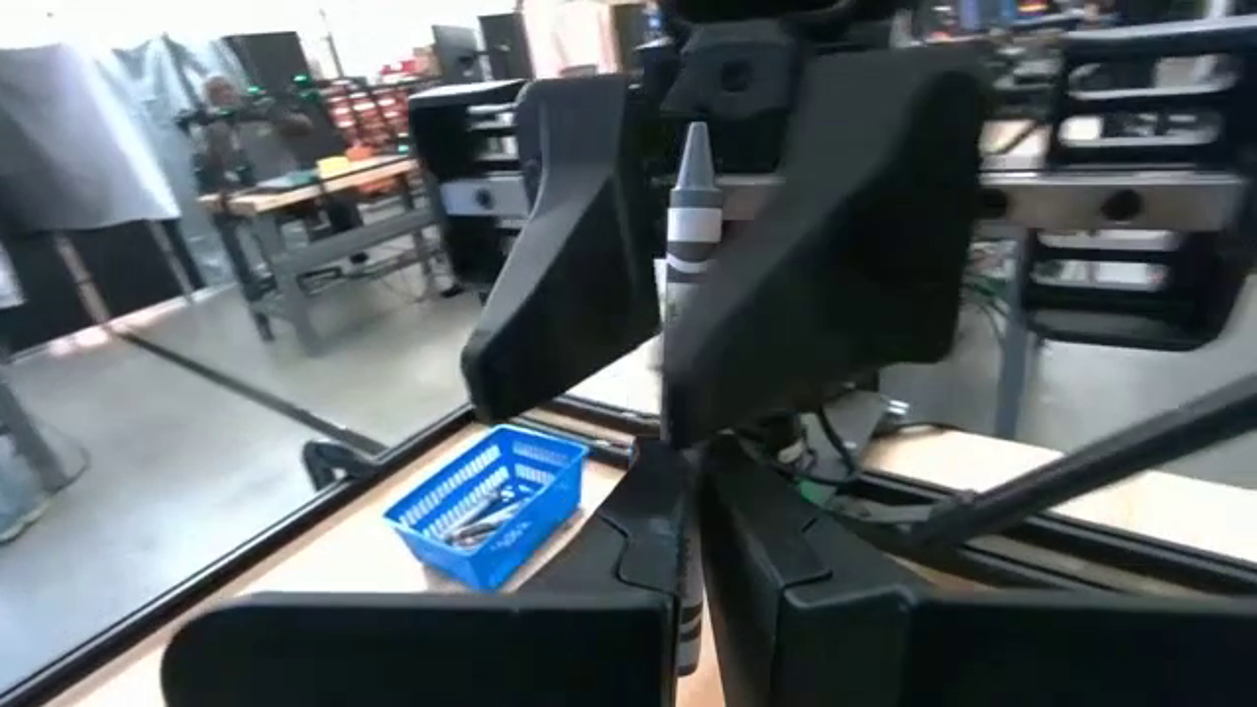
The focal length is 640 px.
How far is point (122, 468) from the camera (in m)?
2.55
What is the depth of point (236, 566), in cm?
56.1
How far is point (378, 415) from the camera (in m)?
2.67
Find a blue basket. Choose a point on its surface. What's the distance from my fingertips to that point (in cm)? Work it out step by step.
Where the fingertips would meet: pixel (691, 470), depth ≈ 11.0 cm
Blue basket: pixel (521, 462), depth ≈ 62.3 cm
Ahead = object depth - fingertip depth = 62.3 - 11.0 = 51.3 cm
Right of the fingertips ≈ -11.9 cm
Down from the fingertips ≈ 8.2 cm
Distance = sqrt(ahead^2 + right^2 + down^2) = sqrt(51.3^2 + (-11.9)^2 + 8.2^2) = 53.3 cm
